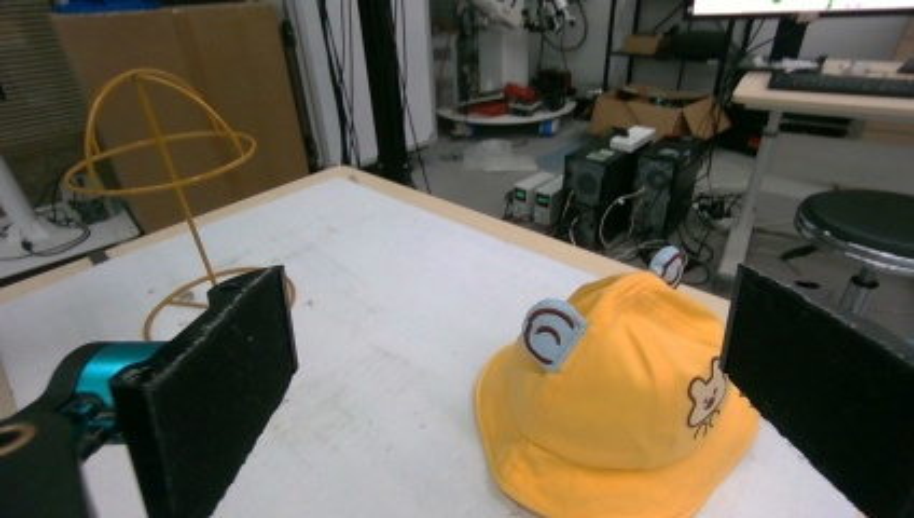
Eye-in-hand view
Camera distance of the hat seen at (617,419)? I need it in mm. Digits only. 285
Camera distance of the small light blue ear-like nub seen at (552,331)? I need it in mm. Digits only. 298
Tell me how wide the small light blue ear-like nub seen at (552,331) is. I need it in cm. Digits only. 3.5
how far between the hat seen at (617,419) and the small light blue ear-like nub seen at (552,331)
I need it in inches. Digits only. 2.6
